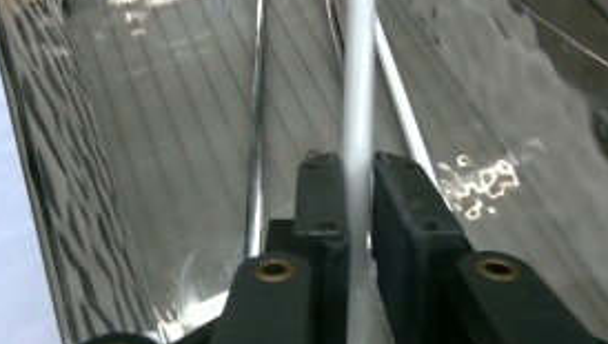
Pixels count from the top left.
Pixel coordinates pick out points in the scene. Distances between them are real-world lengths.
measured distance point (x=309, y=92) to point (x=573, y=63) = 100 millimetres.
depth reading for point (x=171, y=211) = 181 millimetres.
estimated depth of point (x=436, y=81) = 206 millimetres.
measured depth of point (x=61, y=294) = 85 millimetres.
